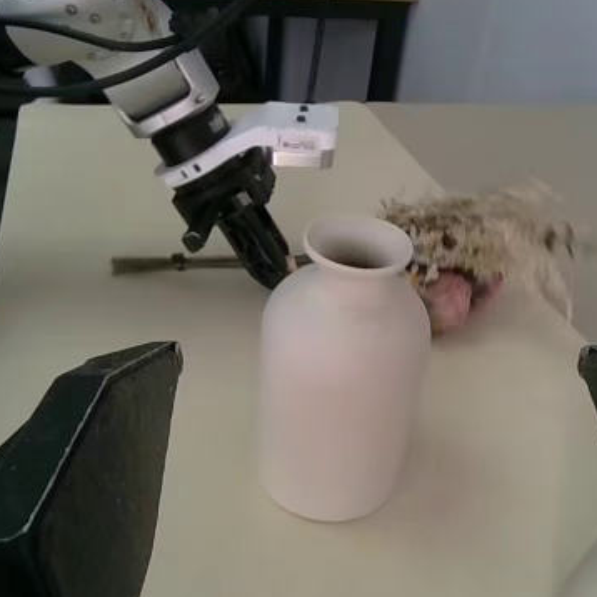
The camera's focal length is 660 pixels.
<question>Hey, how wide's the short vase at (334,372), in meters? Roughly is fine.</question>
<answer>0.07 m.</answer>
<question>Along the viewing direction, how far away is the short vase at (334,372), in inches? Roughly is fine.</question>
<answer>11 in.</answer>
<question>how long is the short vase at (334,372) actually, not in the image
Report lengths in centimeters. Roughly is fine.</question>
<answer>15 cm.</answer>
